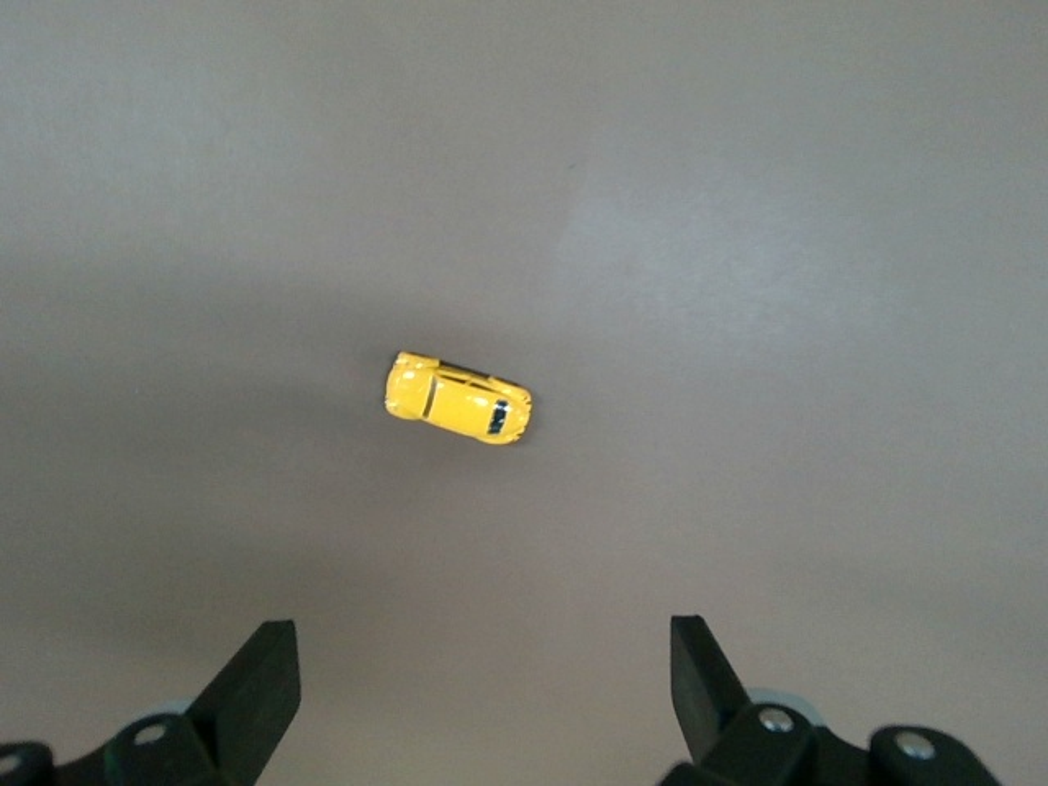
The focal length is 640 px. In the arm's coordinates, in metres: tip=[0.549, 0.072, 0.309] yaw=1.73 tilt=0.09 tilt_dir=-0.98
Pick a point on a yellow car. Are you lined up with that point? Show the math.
Yellow car: pixel (475, 405)
Where the gripper would land: (542, 412)
Gap right in the picture ≈ -0.044 m
Gap up in the picture ≈ 0.012 m
Picture right, in the arm's axes = (cos(yaw), sin(yaw)) = (cos(1.73), sin(1.73)) = (-0.159, 0.987)
Picture up, in the arm's axes = (-sin(yaw), cos(yaw)) = (-0.987, -0.159)
Move = gap right × picture right + gap up × picture up = -0.044 × (-0.159, 0.987) + 0.012 × (-0.987, -0.159) = (-0.005, -0.045) m
Goal = tip + move = (0.549, 0.072) + (-0.005, -0.045) = (0.544, 0.027) m
Length of the move = √((-0.005)² + (-0.045)²) = 0.045 m
Lined up (within 0.02 m)? 0.045 ≥ 0.02, so no
